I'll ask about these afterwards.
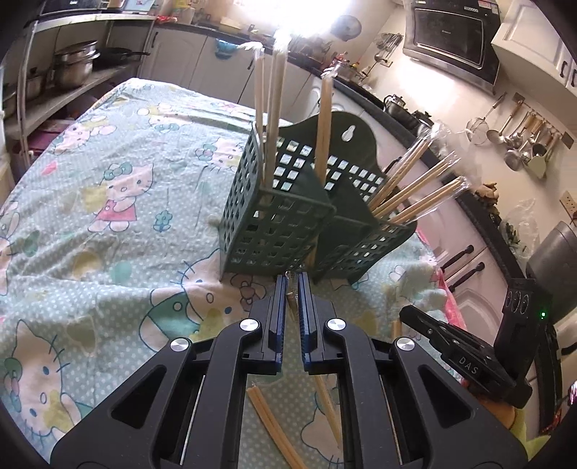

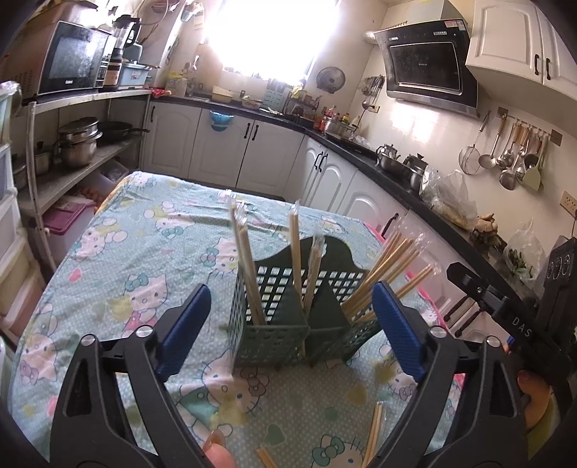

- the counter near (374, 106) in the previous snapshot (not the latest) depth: 783 millimetres.
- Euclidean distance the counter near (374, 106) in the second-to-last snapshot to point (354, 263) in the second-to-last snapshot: 826 millimetres.
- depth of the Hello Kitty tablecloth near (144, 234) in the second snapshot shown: 353 millimetres.
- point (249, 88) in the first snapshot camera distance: 1394 millimetres.
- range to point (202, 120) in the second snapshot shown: 1405 millimetres.
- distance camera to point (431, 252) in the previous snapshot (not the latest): 443 millimetres.
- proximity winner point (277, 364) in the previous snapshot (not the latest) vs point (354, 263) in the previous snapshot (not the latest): Point (277, 364) in the previous snapshot (not the latest).
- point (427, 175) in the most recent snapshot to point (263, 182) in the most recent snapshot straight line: 1386 millimetres.
